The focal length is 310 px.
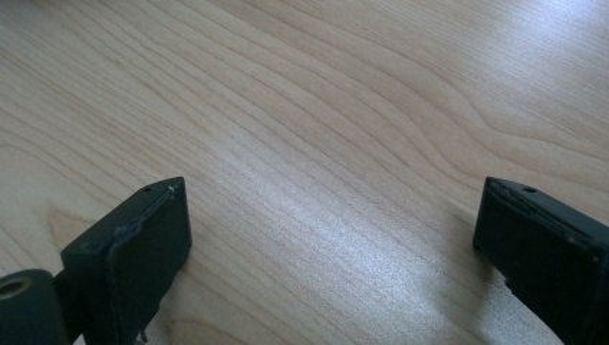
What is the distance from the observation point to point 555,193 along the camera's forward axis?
10.7cm

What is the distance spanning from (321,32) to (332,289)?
0.367 ft

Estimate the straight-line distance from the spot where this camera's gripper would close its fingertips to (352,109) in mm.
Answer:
34

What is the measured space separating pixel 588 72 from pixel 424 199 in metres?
0.098

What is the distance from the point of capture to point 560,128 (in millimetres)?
119

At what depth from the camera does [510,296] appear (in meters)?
0.092

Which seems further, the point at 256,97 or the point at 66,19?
the point at 66,19

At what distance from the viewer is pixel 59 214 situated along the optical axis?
104 millimetres

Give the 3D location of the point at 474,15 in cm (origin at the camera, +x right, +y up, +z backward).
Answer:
(8.2, 7.5, -14.9)

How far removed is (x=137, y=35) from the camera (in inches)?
5.69

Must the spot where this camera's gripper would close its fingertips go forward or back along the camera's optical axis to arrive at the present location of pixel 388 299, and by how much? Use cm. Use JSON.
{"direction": "back", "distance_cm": 2.1}

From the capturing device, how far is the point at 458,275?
0.310ft

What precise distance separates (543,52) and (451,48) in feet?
0.132

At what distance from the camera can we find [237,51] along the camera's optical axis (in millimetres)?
139

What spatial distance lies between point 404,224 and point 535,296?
0.041 metres

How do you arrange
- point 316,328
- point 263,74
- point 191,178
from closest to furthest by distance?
1. point 316,328
2. point 191,178
3. point 263,74

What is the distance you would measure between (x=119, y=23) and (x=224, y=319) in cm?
14.3

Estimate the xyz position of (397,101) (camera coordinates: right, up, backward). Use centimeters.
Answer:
(3.7, 2.8, -12.5)

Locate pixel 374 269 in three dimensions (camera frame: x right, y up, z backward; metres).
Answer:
(0.022, -0.030, -0.096)

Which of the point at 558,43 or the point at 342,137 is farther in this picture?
the point at 558,43

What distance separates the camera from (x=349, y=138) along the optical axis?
0.117 metres

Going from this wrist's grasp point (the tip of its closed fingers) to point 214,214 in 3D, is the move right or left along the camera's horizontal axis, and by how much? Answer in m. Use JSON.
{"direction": "left", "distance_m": 0.039}

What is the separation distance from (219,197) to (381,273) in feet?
0.191

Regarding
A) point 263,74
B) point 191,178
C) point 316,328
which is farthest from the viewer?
point 263,74

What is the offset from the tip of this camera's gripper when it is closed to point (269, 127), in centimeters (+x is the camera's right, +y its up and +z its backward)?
(-2.2, 2.4, -0.7)

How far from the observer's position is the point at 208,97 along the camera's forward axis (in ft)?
0.416

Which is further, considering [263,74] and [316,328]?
[263,74]
